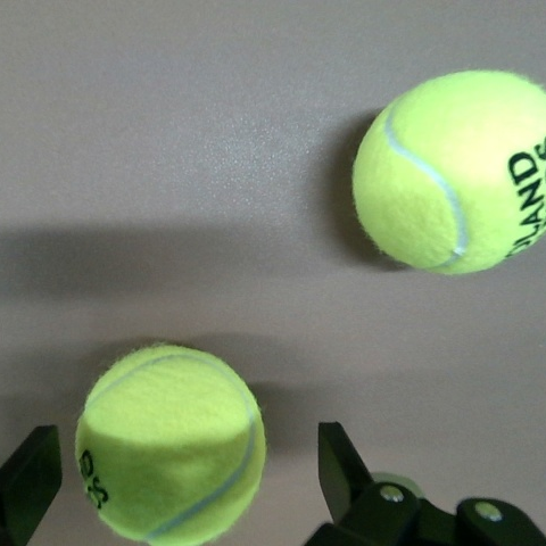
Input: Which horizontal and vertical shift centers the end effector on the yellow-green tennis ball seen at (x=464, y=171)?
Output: 81 mm right, then 93 mm up.
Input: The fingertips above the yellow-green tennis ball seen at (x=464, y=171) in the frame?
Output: No.
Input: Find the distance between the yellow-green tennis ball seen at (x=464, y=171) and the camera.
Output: ~125 mm.
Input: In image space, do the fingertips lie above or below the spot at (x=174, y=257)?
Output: Below.
